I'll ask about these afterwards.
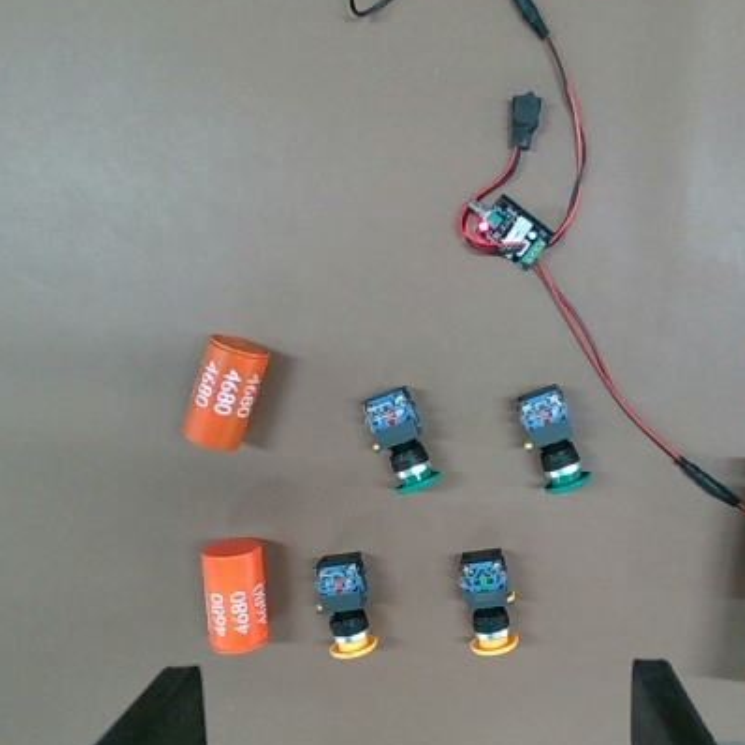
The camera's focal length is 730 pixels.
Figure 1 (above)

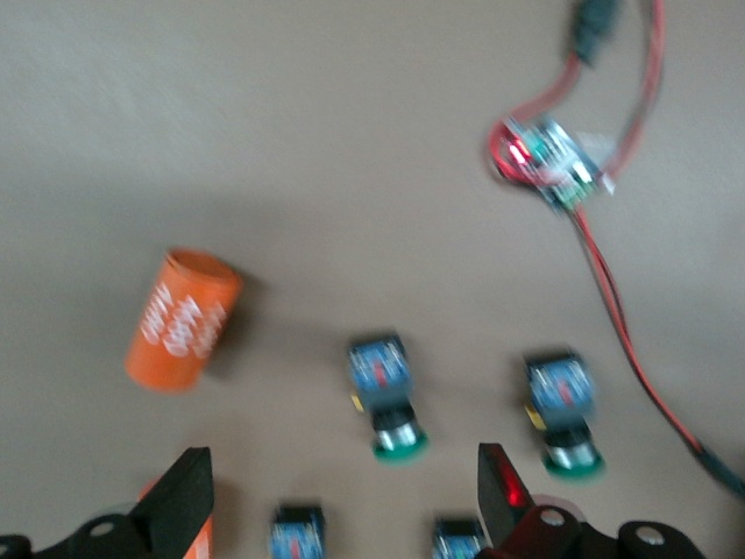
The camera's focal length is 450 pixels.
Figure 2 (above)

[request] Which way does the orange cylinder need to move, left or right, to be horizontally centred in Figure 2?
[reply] right
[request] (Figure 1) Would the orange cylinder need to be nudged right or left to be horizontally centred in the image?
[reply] right
